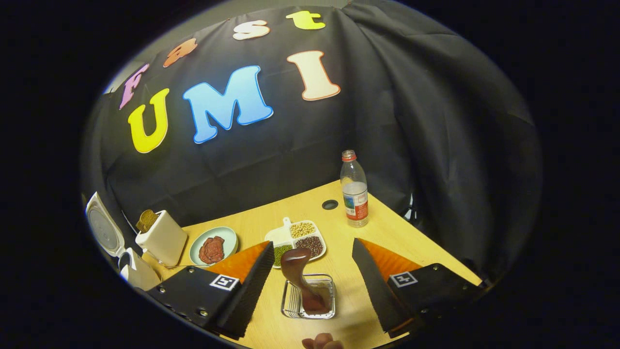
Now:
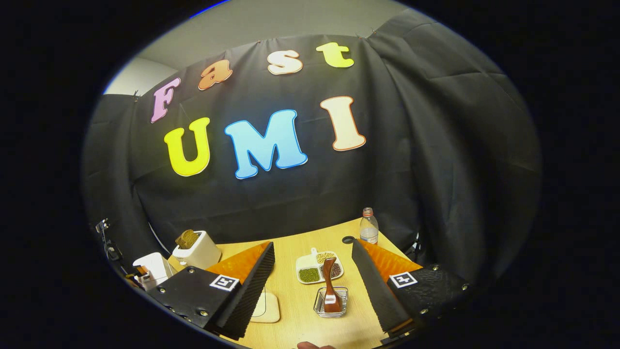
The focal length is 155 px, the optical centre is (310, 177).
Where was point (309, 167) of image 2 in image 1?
[276, 121]
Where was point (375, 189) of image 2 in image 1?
[357, 145]
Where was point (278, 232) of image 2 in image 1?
[247, 203]
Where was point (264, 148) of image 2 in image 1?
[224, 105]
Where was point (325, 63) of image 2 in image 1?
[295, 27]
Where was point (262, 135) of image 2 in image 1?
[222, 93]
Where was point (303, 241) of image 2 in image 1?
[275, 211]
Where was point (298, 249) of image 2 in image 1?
[268, 222]
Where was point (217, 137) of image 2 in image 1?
[176, 104]
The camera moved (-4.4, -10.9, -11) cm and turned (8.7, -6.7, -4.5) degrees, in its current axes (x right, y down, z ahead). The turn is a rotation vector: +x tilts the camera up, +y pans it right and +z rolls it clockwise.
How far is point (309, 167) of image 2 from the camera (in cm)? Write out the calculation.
In image 1: (276, 121)
Lens distortion: too large to triangulate
Estimated depth ≈ 69.6 cm
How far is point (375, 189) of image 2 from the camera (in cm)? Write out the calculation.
In image 1: (357, 145)
Lens distortion: too large to triangulate
Estimated depth ≈ 73.7 cm
